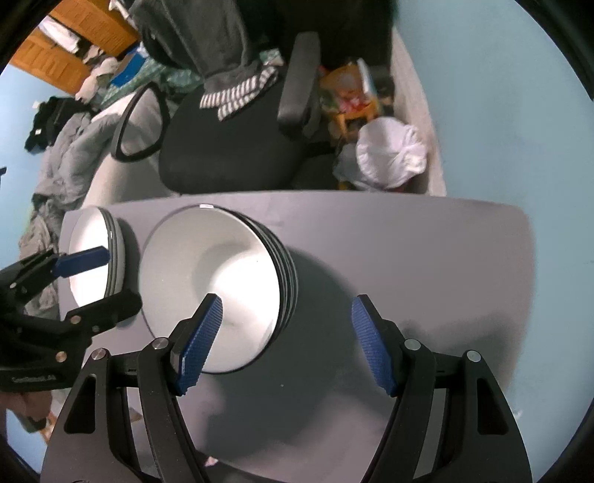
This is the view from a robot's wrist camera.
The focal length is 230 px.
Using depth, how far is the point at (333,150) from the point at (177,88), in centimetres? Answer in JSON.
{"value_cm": 111.0}

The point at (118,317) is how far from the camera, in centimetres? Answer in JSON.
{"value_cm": 9.8}

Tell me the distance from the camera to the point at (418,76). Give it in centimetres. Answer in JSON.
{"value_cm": 42.5}

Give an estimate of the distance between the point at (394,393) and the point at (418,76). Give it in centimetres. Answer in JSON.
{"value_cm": 69.5}

